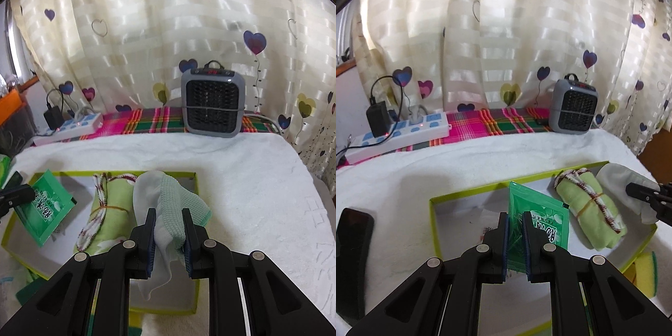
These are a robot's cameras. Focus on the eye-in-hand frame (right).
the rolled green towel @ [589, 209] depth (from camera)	157 mm.
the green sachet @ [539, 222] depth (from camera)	132 mm.
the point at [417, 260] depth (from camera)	131 mm.
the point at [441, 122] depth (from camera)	303 mm.
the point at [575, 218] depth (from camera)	180 mm.
